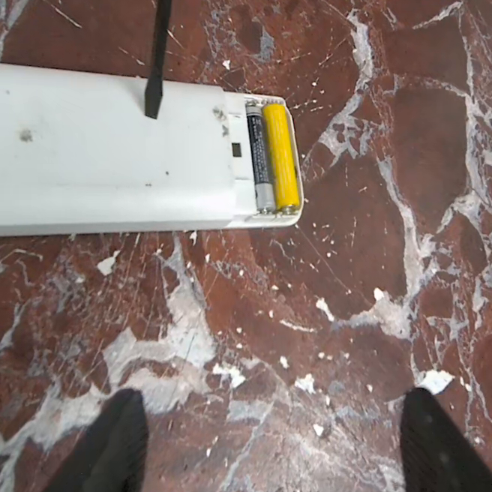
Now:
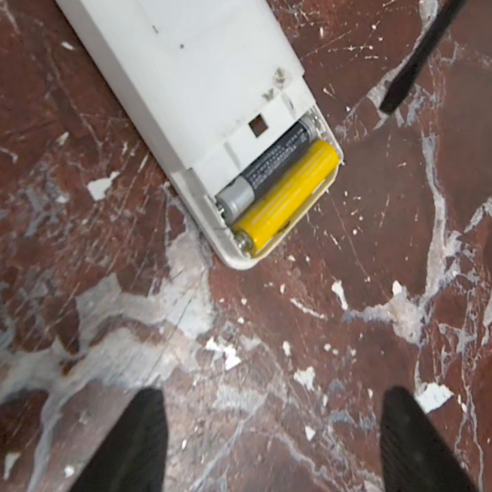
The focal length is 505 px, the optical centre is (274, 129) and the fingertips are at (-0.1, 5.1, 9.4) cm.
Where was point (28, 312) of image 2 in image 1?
[68, 368]
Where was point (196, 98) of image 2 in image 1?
[165, 181]
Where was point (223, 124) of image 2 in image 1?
[194, 193]
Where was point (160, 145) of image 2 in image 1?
[143, 225]
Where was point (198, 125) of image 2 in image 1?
[172, 199]
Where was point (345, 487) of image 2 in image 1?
[361, 472]
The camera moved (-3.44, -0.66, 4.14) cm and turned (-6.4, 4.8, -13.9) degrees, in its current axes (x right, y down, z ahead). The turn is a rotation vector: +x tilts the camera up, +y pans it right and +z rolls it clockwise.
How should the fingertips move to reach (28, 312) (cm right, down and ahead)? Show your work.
Same point in image 1: (68, 368)
Lens distortion: small, but non-square pixels can throw off triangulation
Estimated depth ~ 12.1 cm
Right of the camera ~ -5.9 cm
Down from the camera ~ 4.1 cm
Offset = (right, down, depth) - fingertips = (-5.9, 4.1, 12.1) - (-0.1, 5.1, 9.4) = (-5.8, -1.0, 2.7) cm
Between the fingers? no
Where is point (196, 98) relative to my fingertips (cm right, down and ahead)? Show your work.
Same point in image 1: (165, 181)
Lens distortion: small
With the camera's turn undone = (165, 181) rotated by (6.4, -4.8, 13.9) degrees = (118, 92)
Parallax in x = 118 - 196 = -78 px
Pixels from centre = 118 - 274 = -156 px
Depth = (focal length * move right - pixels from centre * move ahead) / parallax = (505 * (-3.44) - (-156) * 4.14) / (-78) = (-1737.2 - (-645.84)) / (-78) = -1091.36 / (-78) = 14.0 cm
Right of the camera = (x - centre x) * depth / focal length = (196 - 274) * 14.0 / 505 = -2.2 cm
Down from the camera = (y - centre y) * depth / focal length = (98 - 129) * 14.0 / 505 = -0.9 cm
Offset = (right, down, depth) - fingertips = (-2.2, -0.9, 14.0) - (-0.1, 5.1, 9.4) = (-2.1, -6.0, 4.6) cm
Between the fingers? no
